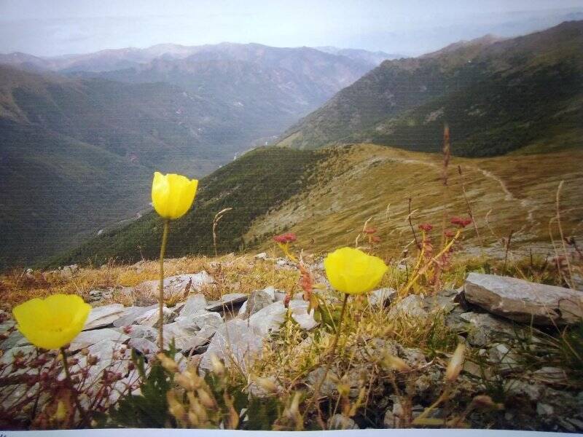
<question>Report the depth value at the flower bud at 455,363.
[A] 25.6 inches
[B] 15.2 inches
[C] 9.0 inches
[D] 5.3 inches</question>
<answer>C</answer>
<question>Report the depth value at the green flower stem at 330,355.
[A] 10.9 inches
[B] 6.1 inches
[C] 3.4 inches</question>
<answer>A</answer>
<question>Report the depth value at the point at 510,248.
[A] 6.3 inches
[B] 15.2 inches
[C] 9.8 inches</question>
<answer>B</answer>
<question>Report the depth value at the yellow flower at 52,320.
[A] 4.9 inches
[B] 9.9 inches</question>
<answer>B</answer>
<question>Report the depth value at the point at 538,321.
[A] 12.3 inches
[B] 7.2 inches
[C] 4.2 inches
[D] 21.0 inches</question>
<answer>A</answer>
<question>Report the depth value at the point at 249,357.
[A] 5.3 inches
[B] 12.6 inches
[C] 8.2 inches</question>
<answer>B</answer>
